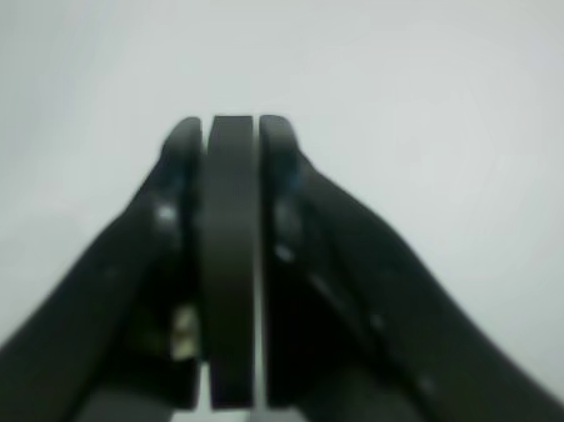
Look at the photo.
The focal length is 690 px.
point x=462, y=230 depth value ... 24 cm
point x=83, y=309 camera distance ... 8 cm
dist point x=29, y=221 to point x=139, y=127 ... 6 cm
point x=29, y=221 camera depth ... 27 cm
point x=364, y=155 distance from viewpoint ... 25 cm
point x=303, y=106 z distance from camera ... 25 cm
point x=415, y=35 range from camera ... 25 cm
